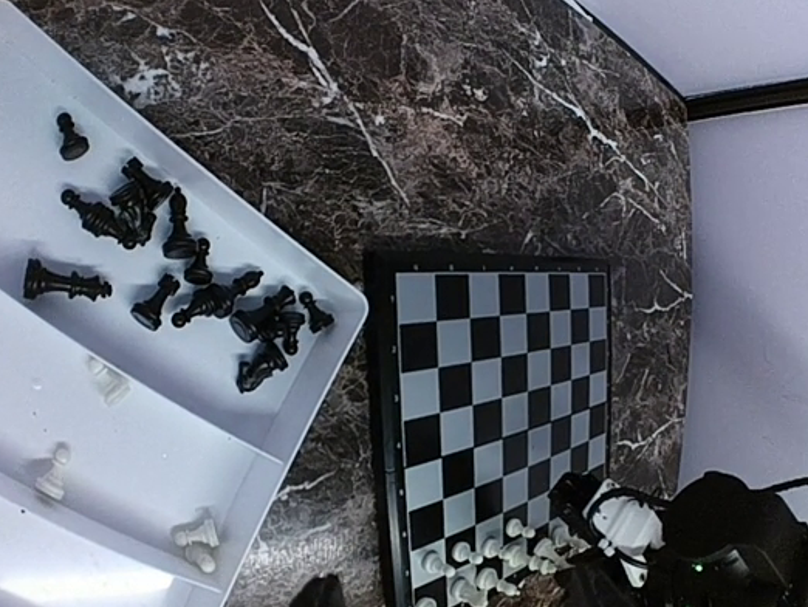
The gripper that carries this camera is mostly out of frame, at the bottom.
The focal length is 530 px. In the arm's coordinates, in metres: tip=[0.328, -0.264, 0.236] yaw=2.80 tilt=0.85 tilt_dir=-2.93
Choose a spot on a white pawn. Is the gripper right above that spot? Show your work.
White pawn: pixel (50, 485)
Spot straight below the gripper: (165, 423)
Gap right in the image ≈ -0.068 m
Gap up in the image ≈ -0.023 m
Image right, in the arm's axes = (cos(yaw), sin(yaw)) = (cos(2.80), sin(2.80)) = (-0.942, 0.335)
Image up, in the arm's axes = (-sin(yaw), cos(yaw)) = (-0.335, -0.942)
Move = gap right × image right + gap up × image up = -0.068 × (-0.942, 0.335) + (-0.023) × (-0.335, -0.942) = (0.072, -0.001) m
Goal = tip + move = (0.328, -0.264) + (0.072, -0.001) = (0.400, -0.265) m
Distance to move = √(0.072² + (-0.001)²) = 0.072 m
Lined up (within 0.02 m)? 0.072 ≥ 0.02, so no
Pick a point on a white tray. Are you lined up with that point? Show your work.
White tray: pixel (81, 593)
Spot straight below the gripper: (165, 423)
Gap right in the image ≈ -0.063 m
Gap up in the image ≈ -0.090 m
Image right, in the arm's axes = (cos(yaw), sin(yaw)) = (cos(2.80), sin(2.80)) = (-0.942, 0.335)
Image up, in the arm's axes = (-sin(yaw), cos(yaw)) = (-0.335, -0.942)
Move = gap right × image right + gap up × image up = -0.063 × (-0.942, 0.335) + (-0.090) × (-0.335, -0.942) = (0.089, 0.064) m
Goal = tip + move = (0.328, -0.264) + (0.089, 0.064) = (0.417, -0.200) m
Distance to move = √(0.089² + 0.064²) = 0.110 m
Lined up (within 0.02 m)? 0.110 ≥ 0.02, so no
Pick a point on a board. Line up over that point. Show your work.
Board: pixel (491, 346)
Spot straight below the gripper: (165, 423)
Gap right in the image ≈ 0.232 m
Gap up in the image ≈ 0.031 m
Image right, in the arm's axes = (cos(yaw), sin(yaw)) = (cos(2.80), sin(2.80)) = (-0.942, 0.335)
Image up, in the arm's axes = (-sin(yaw), cos(yaw)) = (-0.335, -0.942)
Move = gap right × image right + gap up × image up = 0.232 × (-0.942, 0.335) + 0.031 × (-0.335, -0.942) = (-0.229, 0.049) m
Goal = tip + move = (0.328, -0.264) + (-0.229, 0.049) = (0.099, -0.215) m
Distance to move = √((-0.229)² + 0.049²) = 0.234 m
Lined up before the move (within 0.02 m)? 0.234 ≥ 0.02, so no
